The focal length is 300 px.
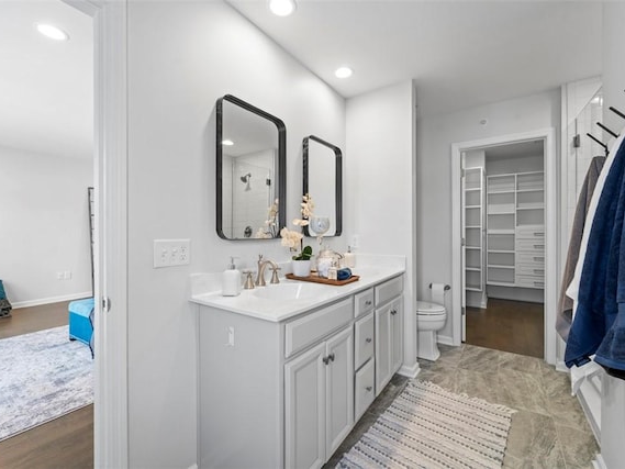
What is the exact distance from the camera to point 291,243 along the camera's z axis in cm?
189

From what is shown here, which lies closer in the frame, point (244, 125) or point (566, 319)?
point (566, 319)

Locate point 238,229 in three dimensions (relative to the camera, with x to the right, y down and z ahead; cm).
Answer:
(-42, -3, 171)

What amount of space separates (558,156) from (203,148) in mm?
2955

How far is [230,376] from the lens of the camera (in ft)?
4.37

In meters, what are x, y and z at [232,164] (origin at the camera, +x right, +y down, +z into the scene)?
(-0.45, -0.40, 1.68)

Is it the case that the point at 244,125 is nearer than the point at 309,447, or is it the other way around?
the point at 309,447

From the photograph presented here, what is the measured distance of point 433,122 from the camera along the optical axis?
10.6 feet

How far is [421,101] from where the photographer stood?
291 cm

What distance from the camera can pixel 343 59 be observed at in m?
2.19

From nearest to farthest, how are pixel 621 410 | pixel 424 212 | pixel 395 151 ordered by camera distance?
pixel 621 410 → pixel 395 151 → pixel 424 212

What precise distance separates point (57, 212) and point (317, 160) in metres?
5.03

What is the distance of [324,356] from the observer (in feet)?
4.67

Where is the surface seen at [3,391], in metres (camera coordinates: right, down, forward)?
(-2.29, 1.17, 2.25)

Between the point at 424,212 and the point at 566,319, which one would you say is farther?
the point at 424,212

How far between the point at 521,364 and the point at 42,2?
13.9ft

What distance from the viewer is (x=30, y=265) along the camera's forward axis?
4.76m

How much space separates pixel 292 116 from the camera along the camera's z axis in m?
2.14

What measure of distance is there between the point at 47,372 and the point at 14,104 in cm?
263

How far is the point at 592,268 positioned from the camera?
3.07 ft

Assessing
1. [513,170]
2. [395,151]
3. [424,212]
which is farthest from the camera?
[513,170]

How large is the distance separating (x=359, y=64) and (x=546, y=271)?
2.44 m

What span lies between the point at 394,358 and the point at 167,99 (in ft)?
7.33
